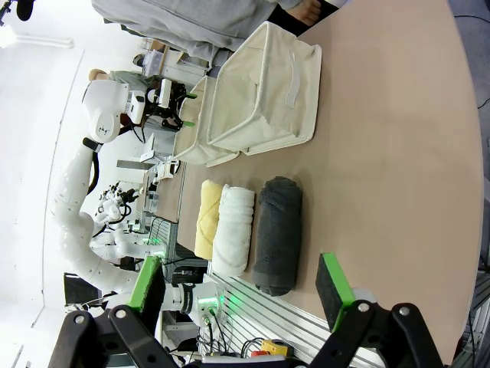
Give the true size of the white towel at (233, 230) along its longest axis. (in inches)
=> 8.1 in.
Ignore everything else; how wide is the white towel at (233, 230) (inches)?
=> 3.1 in.
What's nearer the camera in this picture, the dark grey towel at (278, 234) or the white towel at (233, 230)?
=> The dark grey towel.
Estimate how far from the lens the light yellow towel at (207, 218) is. (in inches)
=> 30.5 in.
